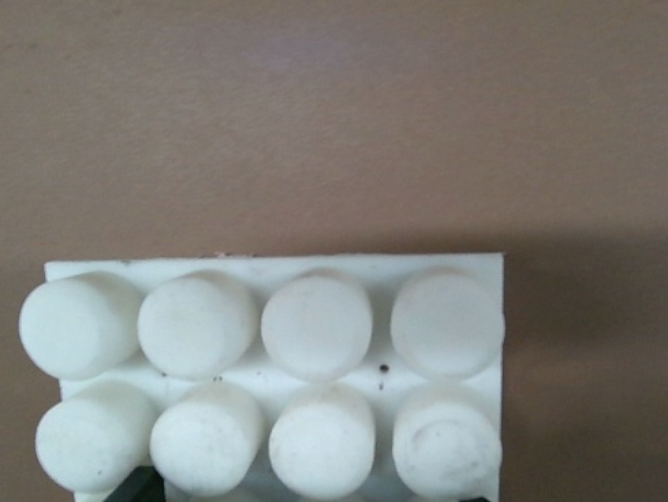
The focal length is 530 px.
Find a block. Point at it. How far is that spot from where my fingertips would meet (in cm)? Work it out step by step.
Where the fingertips would meet: at (322, 480), depth ≈ 16.4 cm
Block: at (309, 398), depth ≈ 12.7 cm
Forward = object depth - fingertip depth = 12.7 - 16.4 = -3.7 cm
Right of the fingertips ≈ -0.1 cm
Down from the fingertips ≈ -3.3 cm
Straight-line distance = √(forward² + right² + down²) = √((-3.7)² + (-0.1)² + (-3.3)²) = 5.0 cm
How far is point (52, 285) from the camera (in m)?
0.123
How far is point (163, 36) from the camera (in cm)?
14.3
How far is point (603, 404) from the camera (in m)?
0.149
